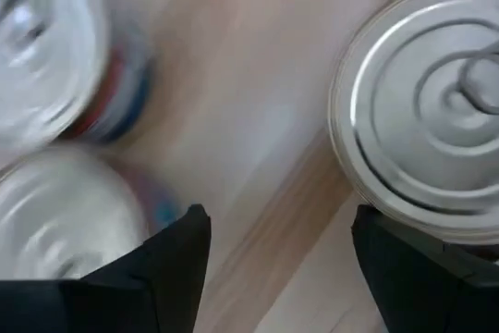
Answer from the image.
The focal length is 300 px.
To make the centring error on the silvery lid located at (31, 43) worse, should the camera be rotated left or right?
right

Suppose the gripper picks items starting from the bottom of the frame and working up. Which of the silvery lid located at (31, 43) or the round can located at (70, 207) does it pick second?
the silvery lid

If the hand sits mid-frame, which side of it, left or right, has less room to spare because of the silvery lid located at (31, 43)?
left

